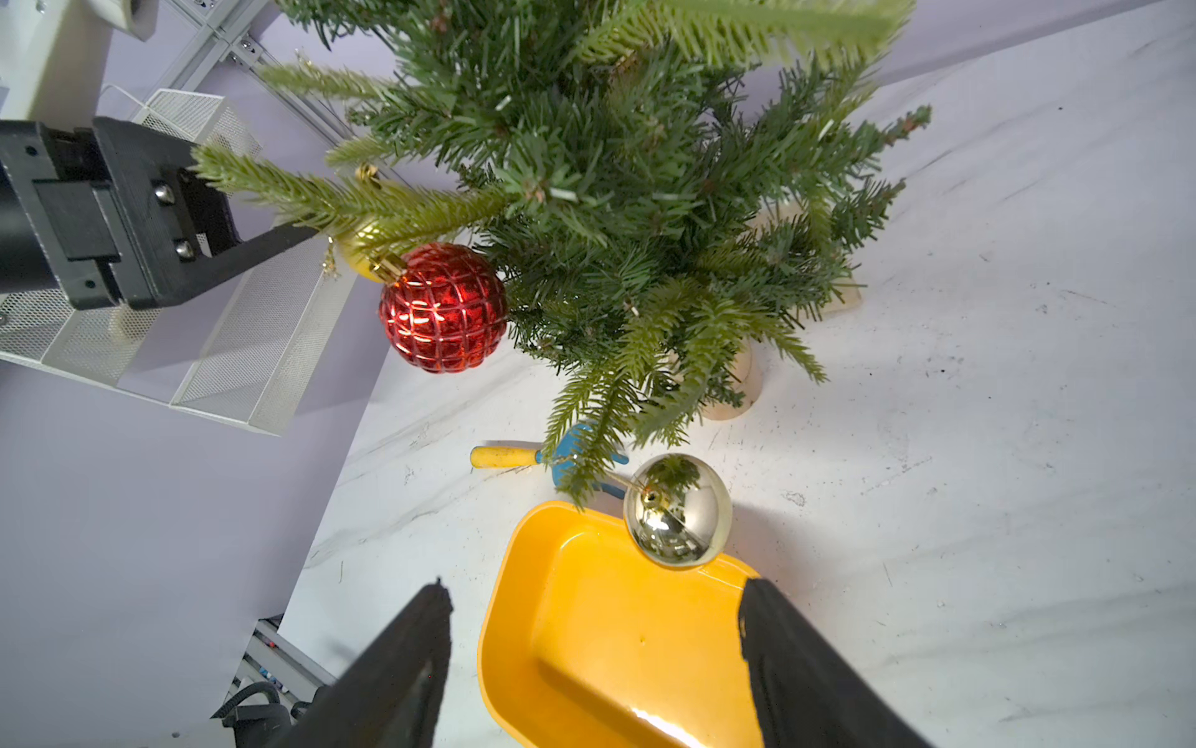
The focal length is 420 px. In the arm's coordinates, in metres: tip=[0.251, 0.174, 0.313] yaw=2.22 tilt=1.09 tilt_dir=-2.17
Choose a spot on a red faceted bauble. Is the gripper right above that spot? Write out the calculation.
Red faceted bauble: at (442, 310)
Going straight down, the gripper lands at: (797, 629)
Offset right in the picture ≈ -0.077 m
Offset up in the picture ≈ 0.107 m
Picture right, in the arm's axes = (cos(yaw), sin(yaw)) = (cos(2.22), sin(2.22)) = (-0.605, 0.797)
Picture up, in the arm's axes = (-sin(yaw), cos(yaw)) = (-0.797, -0.605)
Move = offset right × picture right + offset up × picture up = -0.077 × (-0.605, 0.797) + 0.107 × (-0.797, -0.605) = (-0.039, -0.126) m
Goal = tip + move = (0.251, 0.174) + (-0.039, -0.126) = (0.212, 0.048) m
Distance to move = √((-0.039)² + (-0.126)²) = 0.132 m
Lined up (within 0.02 m)? 0.132 ≥ 0.02, so no
